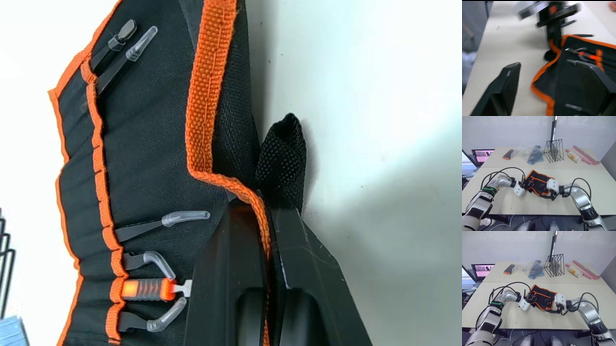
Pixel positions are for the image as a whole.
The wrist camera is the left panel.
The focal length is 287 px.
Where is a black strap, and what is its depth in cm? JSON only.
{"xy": [283, 162], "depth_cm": 8.7}
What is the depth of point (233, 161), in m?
0.089
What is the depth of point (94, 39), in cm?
17.8
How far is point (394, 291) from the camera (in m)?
0.077
